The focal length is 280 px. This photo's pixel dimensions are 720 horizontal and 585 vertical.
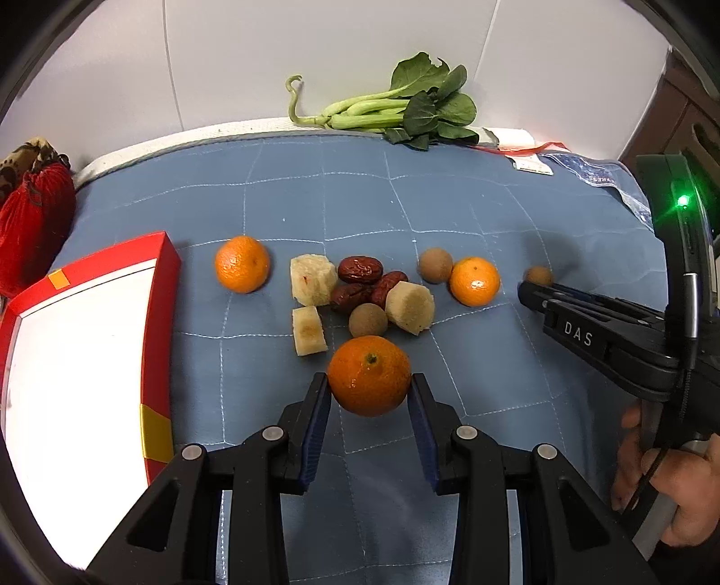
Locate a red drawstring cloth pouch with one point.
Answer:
(34, 225)

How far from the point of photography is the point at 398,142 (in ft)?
0.865

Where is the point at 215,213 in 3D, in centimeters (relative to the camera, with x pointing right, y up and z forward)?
(-12.1, 7.6, 18.9)

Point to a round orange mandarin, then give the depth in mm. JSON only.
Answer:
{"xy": [369, 376], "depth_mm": 100}

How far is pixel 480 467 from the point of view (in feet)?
0.201

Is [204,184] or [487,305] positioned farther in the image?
[204,184]

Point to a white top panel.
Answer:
(81,360)

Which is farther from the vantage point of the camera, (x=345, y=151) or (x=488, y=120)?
(x=488, y=120)

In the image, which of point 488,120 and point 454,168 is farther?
point 488,120

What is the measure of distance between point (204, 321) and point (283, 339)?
0.175 ft

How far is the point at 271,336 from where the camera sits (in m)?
0.151

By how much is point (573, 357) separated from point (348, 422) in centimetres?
16.2

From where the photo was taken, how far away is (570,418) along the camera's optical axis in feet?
0.436

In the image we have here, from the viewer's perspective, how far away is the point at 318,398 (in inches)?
3.85

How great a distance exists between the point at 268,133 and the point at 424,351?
0.278 m

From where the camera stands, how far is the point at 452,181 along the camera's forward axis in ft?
0.781

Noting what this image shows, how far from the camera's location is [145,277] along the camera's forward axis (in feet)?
0.496

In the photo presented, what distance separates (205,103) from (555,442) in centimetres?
48.0

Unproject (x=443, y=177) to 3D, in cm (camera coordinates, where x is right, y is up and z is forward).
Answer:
(7.4, 12.7, 23.9)

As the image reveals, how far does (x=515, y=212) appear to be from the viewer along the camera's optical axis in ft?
0.746
